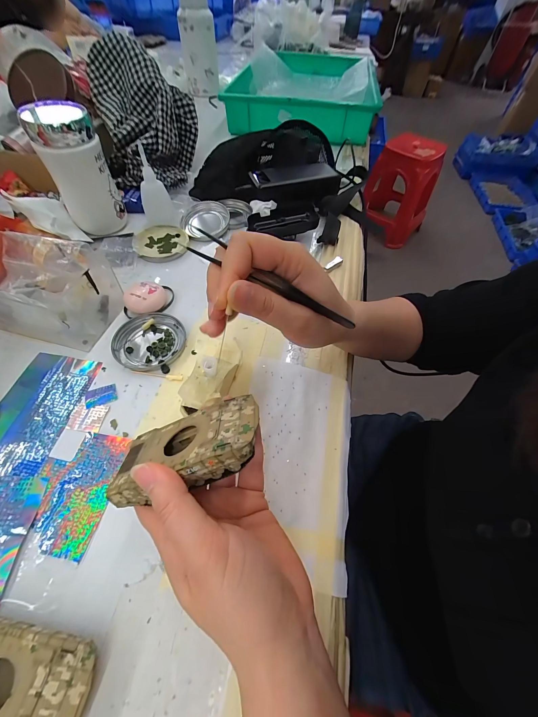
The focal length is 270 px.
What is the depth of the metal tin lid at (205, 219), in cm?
43.5
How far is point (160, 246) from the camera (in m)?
0.406
